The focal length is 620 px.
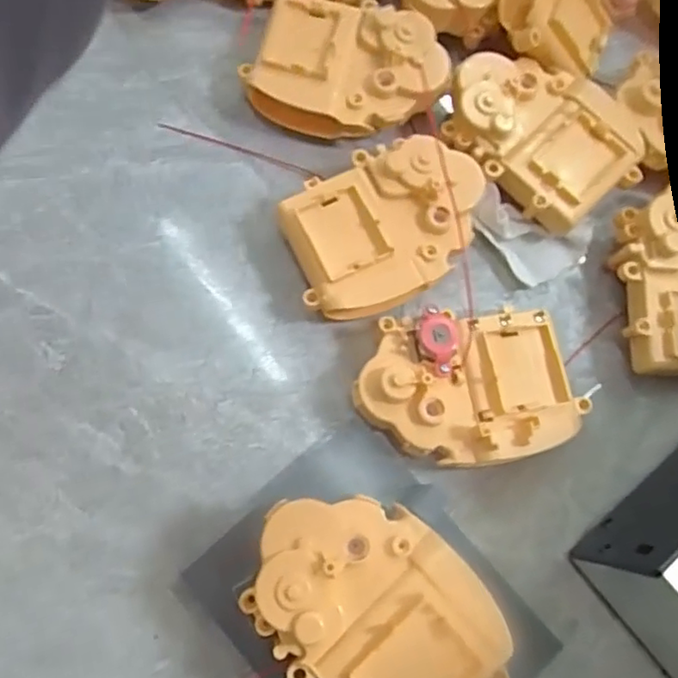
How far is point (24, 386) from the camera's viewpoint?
0.989ft

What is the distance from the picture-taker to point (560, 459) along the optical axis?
1.021 feet

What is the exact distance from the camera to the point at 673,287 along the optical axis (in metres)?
0.30

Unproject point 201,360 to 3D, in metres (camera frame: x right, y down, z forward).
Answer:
(-0.069, 0.011, 0.309)

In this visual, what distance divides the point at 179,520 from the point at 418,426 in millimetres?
120

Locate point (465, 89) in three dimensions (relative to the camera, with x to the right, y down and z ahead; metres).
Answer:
(0.063, -0.126, 0.311)

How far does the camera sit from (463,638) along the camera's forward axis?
231 mm

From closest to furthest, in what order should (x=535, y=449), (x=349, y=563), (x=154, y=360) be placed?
(x=349, y=563) → (x=535, y=449) → (x=154, y=360)

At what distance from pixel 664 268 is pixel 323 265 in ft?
0.55

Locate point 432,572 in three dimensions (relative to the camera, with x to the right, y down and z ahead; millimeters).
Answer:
(36, 90, 237)

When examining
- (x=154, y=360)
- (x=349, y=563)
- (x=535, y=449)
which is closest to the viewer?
(x=349, y=563)

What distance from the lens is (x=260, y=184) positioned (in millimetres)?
332

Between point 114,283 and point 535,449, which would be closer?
point 535,449

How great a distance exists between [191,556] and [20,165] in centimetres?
22.2

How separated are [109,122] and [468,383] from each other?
0.23 meters

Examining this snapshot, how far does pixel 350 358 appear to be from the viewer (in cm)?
31.2

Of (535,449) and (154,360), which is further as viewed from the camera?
(154,360)

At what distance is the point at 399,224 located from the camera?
11.83 inches

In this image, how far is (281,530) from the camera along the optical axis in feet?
0.77

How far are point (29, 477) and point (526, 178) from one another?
282 millimetres

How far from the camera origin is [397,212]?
0.30m

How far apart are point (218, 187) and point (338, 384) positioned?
12.3cm

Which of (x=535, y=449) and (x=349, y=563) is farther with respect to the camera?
(x=535, y=449)
